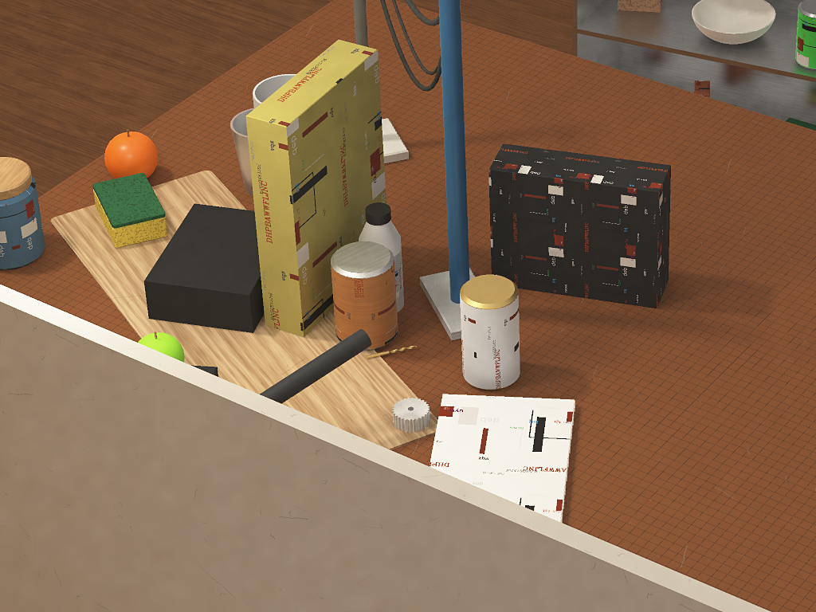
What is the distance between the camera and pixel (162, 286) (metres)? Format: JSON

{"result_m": 2.92}

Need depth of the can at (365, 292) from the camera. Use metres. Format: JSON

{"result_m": 2.84}

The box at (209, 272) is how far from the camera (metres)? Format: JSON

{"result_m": 2.93}

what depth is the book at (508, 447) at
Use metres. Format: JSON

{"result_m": 2.72}

